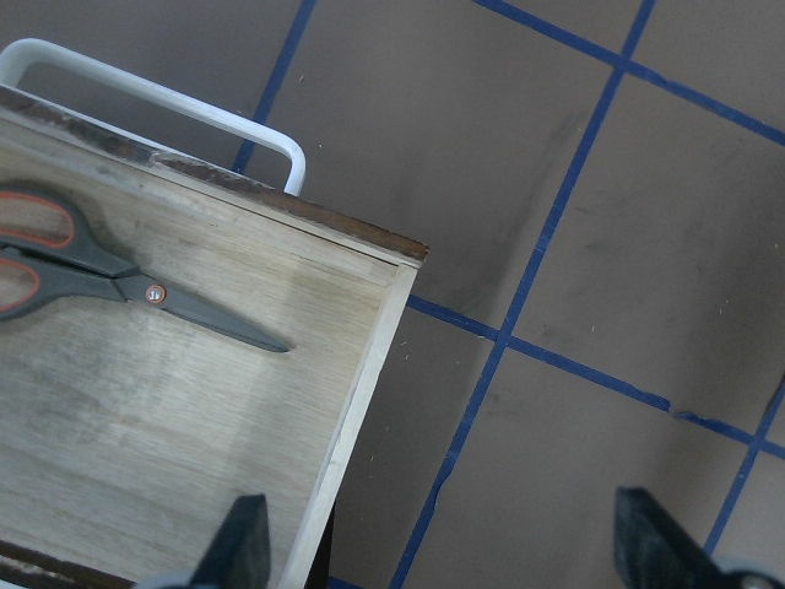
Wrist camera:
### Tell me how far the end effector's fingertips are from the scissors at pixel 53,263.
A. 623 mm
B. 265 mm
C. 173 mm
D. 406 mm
B

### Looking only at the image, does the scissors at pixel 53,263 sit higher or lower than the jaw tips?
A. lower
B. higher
B

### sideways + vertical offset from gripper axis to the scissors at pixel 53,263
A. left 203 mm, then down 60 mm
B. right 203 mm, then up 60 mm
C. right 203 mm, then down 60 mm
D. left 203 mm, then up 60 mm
D

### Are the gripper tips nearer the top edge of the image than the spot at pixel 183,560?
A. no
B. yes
B

